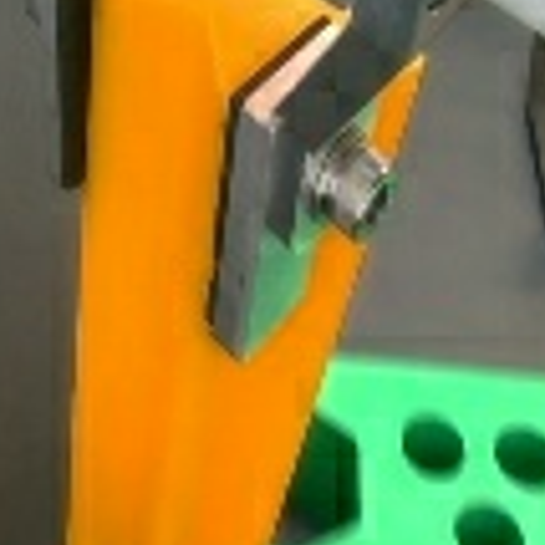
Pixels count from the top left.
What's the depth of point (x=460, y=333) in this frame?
401 mm
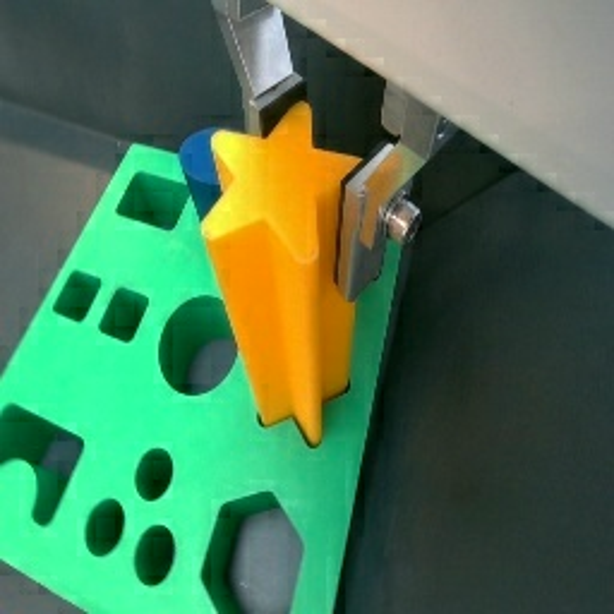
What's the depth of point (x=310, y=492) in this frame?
191 mm
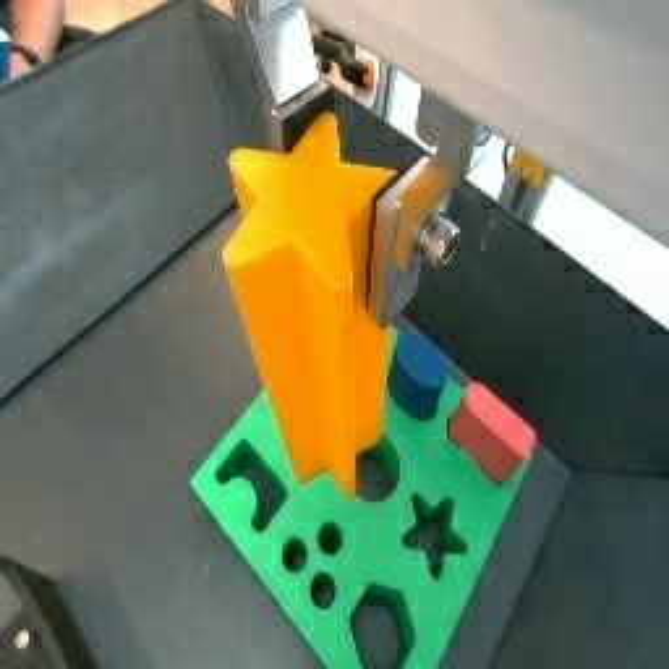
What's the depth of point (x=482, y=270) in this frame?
426 mm
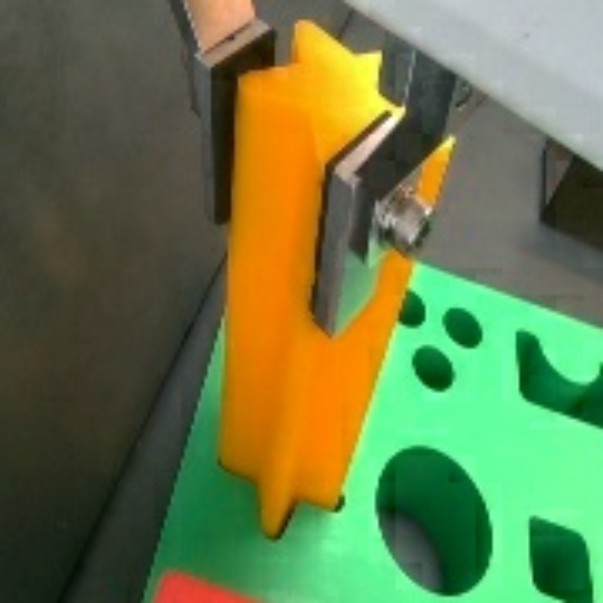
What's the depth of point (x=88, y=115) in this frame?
269 mm
